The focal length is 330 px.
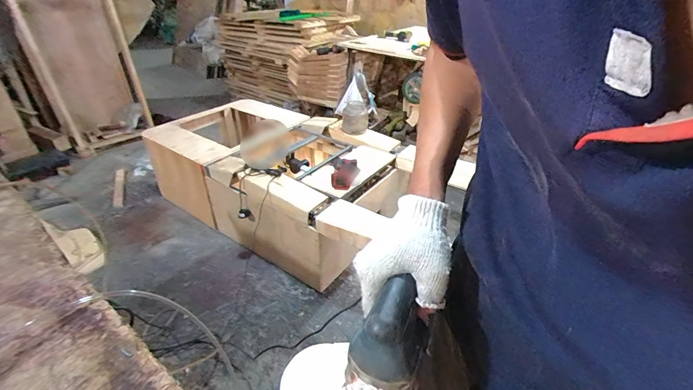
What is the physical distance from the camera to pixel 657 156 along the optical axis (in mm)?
146

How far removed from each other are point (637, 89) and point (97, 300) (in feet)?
2.25

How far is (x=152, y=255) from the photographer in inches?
64.58

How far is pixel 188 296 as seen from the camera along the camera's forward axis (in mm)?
1410

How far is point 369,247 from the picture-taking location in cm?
35.4

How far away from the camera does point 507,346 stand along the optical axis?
0.31 metres

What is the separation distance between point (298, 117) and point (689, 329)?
2.45 metres

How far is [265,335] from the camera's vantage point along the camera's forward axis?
1.28 metres

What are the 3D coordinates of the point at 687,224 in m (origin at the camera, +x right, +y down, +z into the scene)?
(0.153, 0.013, 0.149)

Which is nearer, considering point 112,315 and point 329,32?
point 112,315

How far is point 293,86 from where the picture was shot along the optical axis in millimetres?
2448

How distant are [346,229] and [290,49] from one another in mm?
1534

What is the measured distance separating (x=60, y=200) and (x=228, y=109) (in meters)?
1.17

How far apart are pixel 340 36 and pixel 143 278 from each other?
6.968 feet

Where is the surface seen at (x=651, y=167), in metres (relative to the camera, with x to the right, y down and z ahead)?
(0.137, -0.012, 0.149)

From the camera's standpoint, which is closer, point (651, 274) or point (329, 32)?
point (651, 274)

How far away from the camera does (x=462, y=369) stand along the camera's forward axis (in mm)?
427

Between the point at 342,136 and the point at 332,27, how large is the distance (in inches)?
50.34

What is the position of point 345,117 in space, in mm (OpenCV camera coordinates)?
(-4, -402, 1717)

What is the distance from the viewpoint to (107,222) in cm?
182.4

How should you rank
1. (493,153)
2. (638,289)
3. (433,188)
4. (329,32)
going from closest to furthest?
1. (638,289)
2. (493,153)
3. (433,188)
4. (329,32)

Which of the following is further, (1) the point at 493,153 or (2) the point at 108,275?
(2) the point at 108,275

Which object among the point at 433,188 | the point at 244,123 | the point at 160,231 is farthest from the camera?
the point at 244,123
